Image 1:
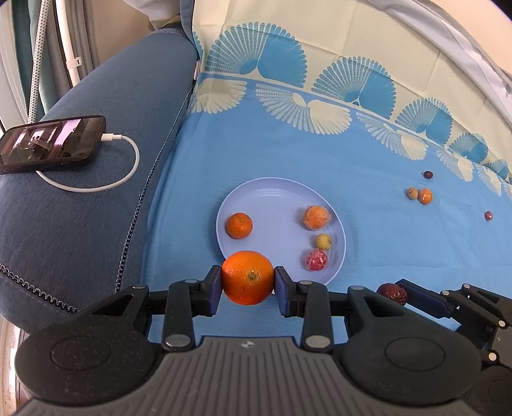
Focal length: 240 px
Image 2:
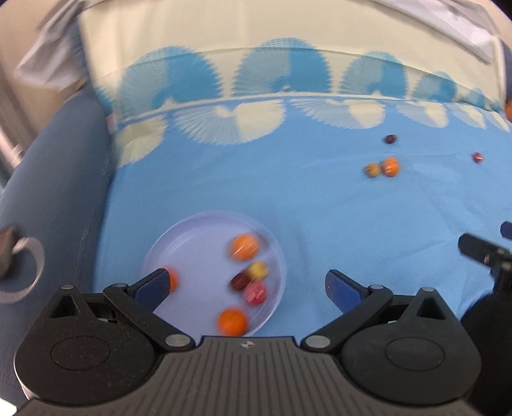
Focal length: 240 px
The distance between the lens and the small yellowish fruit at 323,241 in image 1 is 346 mm.
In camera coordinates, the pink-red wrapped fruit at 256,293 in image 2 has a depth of 290 mm.
